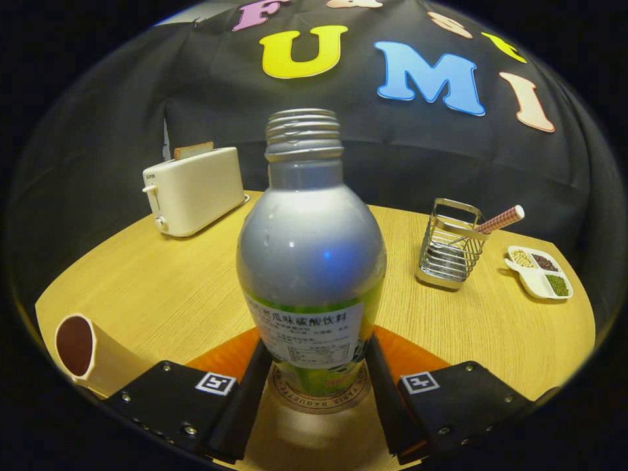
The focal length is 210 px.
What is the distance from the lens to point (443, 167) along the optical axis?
1.499 ft

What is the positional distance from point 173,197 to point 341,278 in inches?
15.44

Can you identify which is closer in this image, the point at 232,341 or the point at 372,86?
the point at 232,341

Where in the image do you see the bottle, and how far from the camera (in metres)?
(311, 261), 0.067 metres

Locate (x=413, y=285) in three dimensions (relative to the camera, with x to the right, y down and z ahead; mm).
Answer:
(124, 71, 240)

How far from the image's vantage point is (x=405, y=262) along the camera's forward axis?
284mm

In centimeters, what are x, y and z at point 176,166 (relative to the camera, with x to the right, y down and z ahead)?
(-24.9, -14.5, 31.1)

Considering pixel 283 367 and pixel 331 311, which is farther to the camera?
pixel 283 367

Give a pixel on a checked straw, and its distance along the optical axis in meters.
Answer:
(502, 219), 0.141 meters

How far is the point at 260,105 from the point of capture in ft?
1.823

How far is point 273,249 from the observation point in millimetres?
69

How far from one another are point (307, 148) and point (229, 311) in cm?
21.8

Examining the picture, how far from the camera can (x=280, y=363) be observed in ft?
0.330

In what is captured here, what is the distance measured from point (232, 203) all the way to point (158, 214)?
7.73 inches

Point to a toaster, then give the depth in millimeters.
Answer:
(195,190), 373 millimeters

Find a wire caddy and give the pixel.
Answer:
[450,245]

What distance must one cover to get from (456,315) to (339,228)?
21.6 centimetres

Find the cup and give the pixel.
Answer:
(84, 353)

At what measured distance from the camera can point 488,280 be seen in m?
0.226

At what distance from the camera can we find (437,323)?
0.181m

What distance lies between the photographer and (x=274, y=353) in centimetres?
9.6

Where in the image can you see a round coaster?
(319, 403)

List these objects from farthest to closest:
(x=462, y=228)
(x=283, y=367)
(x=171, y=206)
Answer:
(x=171, y=206), (x=462, y=228), (x=283, y=367)
